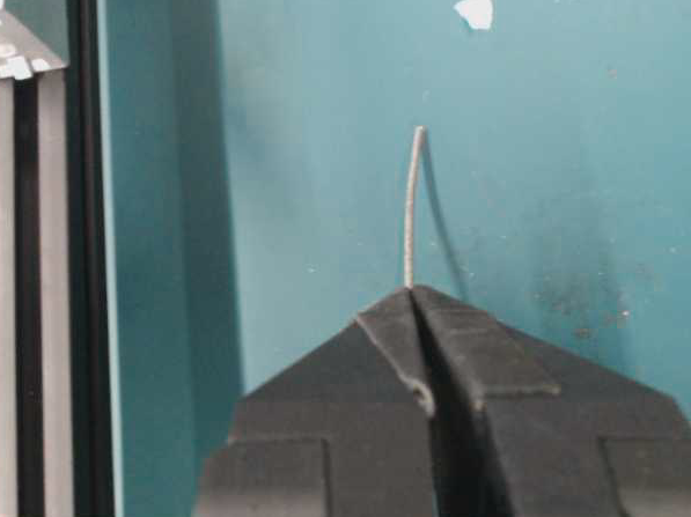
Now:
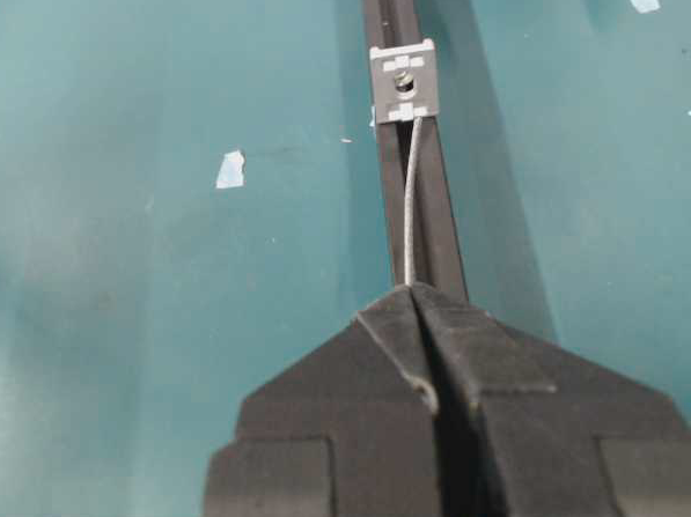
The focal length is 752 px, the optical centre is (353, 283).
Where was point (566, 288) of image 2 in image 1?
[261, 275]
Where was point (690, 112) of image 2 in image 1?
[457, 6]
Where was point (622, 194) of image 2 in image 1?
[348, 137]
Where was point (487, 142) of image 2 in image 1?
[197, 46]
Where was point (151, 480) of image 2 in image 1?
out of view
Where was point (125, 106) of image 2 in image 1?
out of view
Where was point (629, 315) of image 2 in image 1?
[325, 315]
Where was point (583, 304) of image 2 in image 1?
[277, 299]
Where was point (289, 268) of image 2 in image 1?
out of view
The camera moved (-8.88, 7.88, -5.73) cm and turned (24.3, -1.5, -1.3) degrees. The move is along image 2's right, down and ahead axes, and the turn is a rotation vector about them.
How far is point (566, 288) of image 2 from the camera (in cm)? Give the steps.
Same point in image 1: (261, 275)
Lens distortion: small
With the camera's turn undone = (261, 275) rotated by (-24.3, 1.5, 1.3) degrees = (270, 610)
Disparity in y = 610 - 288 = 322 px
Pixels from centre = 610 - 283 = 327 px
Depth = (focal length × move down - pixels from centre × move ahead) / disparity = (752 × 7.88 - 327 × (-5.73)) / 322 = (5925.76 - (-1873.71)) / 322 = 7799.47 / 322 = 24.2 cm
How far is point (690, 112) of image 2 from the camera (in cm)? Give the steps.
Same point in image 1: (457, 6)
Lens distortion: small
With the camera's turn undone = (457, 6) rotated by (-24.3, 1.5, 1.3) degrees = (473, 339)
Disparity in y = 339 - 112 = 227 px
Pixels from centre = 339 - 283 = 56 px
Depth = (focal length × move down - pixels from centre × move ahead) / disparity = (752 × 7.88 - 56 × (-5.73)) / 227 = (5925.76 - (-320.88)) / 227 = 6246.64 / 227 = 27.5 cm
